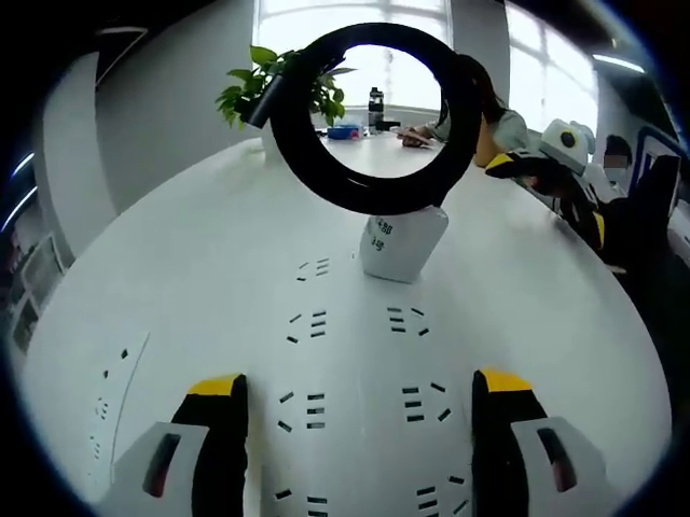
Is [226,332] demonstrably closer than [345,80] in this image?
Yes

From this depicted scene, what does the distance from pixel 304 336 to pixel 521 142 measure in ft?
2.531

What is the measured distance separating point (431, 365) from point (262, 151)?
2.803ft

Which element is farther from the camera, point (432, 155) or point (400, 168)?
point (432, 155)

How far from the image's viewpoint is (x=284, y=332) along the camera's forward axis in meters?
0.118

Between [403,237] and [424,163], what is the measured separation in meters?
0.462

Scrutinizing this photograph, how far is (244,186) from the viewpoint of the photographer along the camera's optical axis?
0.392 meters

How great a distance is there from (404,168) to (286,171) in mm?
253

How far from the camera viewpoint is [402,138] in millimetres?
667

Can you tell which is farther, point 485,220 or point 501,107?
point 501,107

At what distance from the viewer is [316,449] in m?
0.065

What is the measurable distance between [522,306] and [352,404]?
6.48 inches

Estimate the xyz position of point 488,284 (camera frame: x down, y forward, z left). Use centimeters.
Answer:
(1.3, 17.8, -11.9)

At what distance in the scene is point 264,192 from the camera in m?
0.355

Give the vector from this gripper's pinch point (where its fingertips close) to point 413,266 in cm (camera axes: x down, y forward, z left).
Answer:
(-5.2, 0.9, -3.8)

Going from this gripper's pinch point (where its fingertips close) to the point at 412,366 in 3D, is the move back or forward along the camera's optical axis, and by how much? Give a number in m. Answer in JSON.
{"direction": "back", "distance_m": 0.025}

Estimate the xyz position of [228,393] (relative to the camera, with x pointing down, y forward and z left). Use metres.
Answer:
(0.053, 0.077, 0.055)

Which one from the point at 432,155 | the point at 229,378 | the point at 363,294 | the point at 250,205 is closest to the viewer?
the point at 229,378

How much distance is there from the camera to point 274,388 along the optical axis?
3.57 inches

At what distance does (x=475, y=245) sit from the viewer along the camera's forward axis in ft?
0.735

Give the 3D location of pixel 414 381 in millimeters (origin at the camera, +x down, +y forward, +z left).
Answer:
(51, 93, -27)

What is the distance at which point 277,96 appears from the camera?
6.7 cm

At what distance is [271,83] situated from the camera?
0.064 metres

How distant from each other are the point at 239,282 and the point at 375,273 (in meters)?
0.125

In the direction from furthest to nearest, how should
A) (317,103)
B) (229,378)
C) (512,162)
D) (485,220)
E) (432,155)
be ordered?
1. (432,155)
2. (317,103)
3. (485,220)
4. (512,162)
5. (229,378)

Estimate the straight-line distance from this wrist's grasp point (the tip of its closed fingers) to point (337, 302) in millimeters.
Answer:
33

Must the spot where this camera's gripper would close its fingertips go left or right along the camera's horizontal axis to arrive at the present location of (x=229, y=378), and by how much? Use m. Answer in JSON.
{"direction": "left", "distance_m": 0.057}
